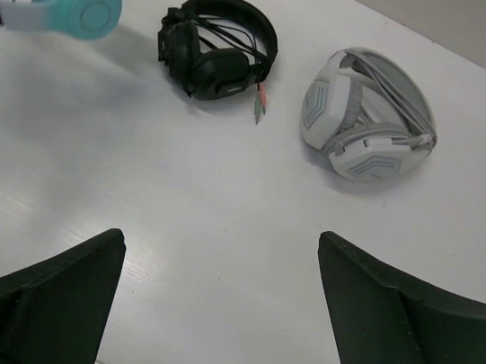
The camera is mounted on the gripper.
How far ahead, along the approach direction, is the teal over-ear headphones seen at [83, 9] from the gripper fingers in centimeters? Just the number.
=> 27.7
Give the horizontal offset in the image from the fingertips to the teal over-ear headphones seen at [83, 9]. Give it in centimeters.
=> left by 14.4
